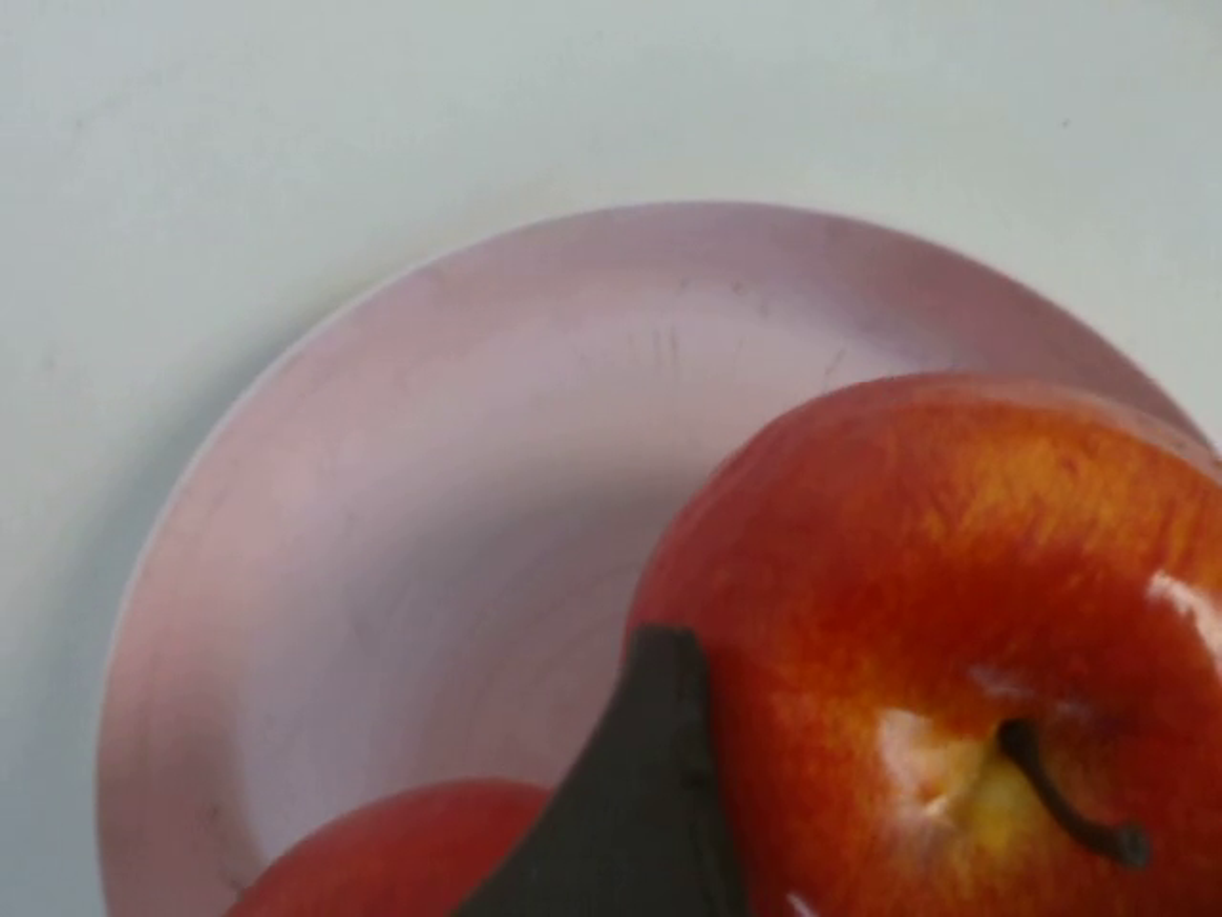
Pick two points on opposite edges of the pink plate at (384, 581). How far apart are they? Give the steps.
Physical size ≈ 16.2 cm
Opposite edges: (102, 735), (963, 260)
Size in pixels = √((963 − 102)² + (735 − 260)²) = 983 px
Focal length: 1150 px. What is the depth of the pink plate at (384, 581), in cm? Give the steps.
Depth = focal length × physical size / size in pixels = 1150 × 16.2 / 983 = 19.0 cm
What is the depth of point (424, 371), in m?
0.195
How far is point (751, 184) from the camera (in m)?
0.195
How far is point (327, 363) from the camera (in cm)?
19.0
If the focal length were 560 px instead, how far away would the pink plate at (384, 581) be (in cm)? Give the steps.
Depth = focal length × physical size / size in pixels = 560 × 16.2 / 983 = 9.2 cm
